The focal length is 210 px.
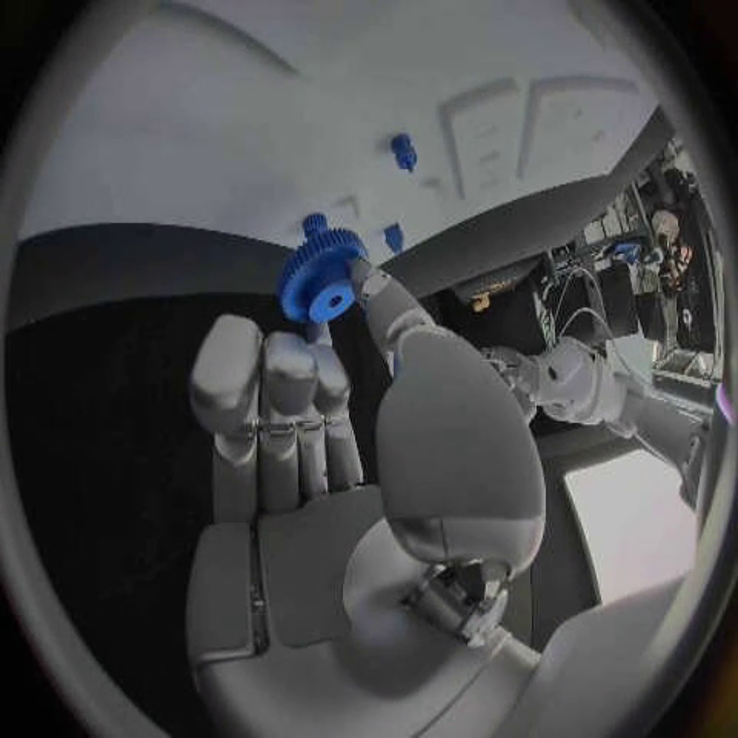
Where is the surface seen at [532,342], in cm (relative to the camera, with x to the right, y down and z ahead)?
(193.0, -23.4, 188.0)

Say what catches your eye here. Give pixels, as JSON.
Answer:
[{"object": "gear", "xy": [320, 277]}, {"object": "board", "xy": [232, 139]}]

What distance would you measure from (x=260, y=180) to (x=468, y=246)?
14.08 inches

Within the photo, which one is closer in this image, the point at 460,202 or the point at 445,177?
the point at 445,177

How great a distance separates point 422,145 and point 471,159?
0.149 feet

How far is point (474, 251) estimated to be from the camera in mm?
360

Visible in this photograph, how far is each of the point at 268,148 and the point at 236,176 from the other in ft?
0.081

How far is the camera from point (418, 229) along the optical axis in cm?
23.0

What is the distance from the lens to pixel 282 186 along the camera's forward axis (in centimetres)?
11.4

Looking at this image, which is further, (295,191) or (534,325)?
(534,325)

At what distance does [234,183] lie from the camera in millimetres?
94

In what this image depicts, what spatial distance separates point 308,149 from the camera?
9.4 cm

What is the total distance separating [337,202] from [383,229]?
0.077 m

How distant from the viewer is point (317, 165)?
108 mm

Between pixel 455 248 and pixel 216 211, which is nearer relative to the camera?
pixel 216 211

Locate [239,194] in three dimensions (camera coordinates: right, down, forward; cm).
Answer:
(-8.1, -9.1, 10.3)

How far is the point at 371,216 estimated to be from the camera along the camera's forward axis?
18.0 centimetres

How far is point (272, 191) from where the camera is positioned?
114 millimetres
